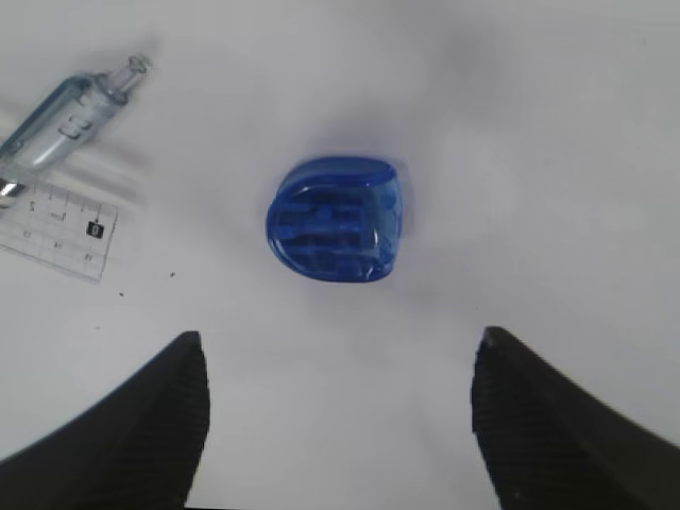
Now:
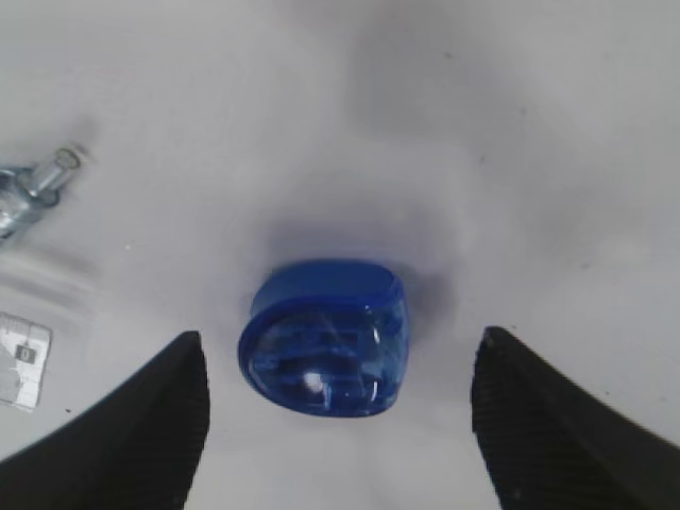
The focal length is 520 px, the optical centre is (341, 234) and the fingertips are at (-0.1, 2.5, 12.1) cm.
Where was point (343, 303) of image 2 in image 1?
[349, 180]
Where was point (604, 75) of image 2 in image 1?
out of view
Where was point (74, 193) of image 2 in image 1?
[138, 98]
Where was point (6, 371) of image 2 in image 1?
[78, 245]
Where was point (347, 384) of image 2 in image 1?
[352, 252]
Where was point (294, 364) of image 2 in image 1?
[310, 235]
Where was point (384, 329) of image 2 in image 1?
[381, 205]
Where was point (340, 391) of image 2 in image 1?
[346, 259]
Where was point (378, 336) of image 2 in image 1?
[376, 212]
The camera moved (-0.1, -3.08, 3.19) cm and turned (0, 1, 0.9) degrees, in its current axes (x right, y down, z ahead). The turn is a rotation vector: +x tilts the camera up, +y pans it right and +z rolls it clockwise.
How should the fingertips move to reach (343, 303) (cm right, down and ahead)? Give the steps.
Match in image 1: (349, 180)
Lens distortion: small
Corrected for the turn = (349, 180) rotated by (0, -1, -0.9) degrees = (339, 180)
Shift in y = 180 - 303 = -123 px
Pixels from centre = 180 - 234 = -54 px
Depth = (focal length · move down - pixels from centre · move ahead) / shift = (520 · (-3.08) - (-54) · 3.19) / (-123) = (-1601.6 - (-172.26)) / (-123) = -1429.34 / (-123) = 11.6 cm
Right of the camera = (x - centre x) · depth / focal length = (343 - 341) · 11.6 / 520 = 0.0 cm
Down from the camera = (y - centre y) · depth / focal length = (303 - 234) · 11.6 / 520 = 1.5 cm
From the fingertips = (right, down, depth) - fingertips = (0.0, 1.5, 11.6) - (-0.1, 2.5, 12.1) = (0.1, -1.0, -0.5) cm
Is that point where the fingertips would close? maybe
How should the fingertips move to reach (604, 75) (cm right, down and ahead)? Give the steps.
Match in image 1: out of view, so can't triangulate
Depth by eye ≈ 10.8 cm
Right of the camera = (x - centre x) · depth / focal length = (604 - 341) · 10.8 / 520 = 5.5 cm
Down from the camera = (y - centre y) · depth / focal length = (75 - 234) · 10.8 / 520 = -3.3 cm
From the fingertips = (right, down, depth) - fingertips = (5.5, -3.3, 10.8) - (-0.1, 2.5, 12.1) = (5.6, -5.8, -1.3) cm
Is that point where the fingertips would close? no
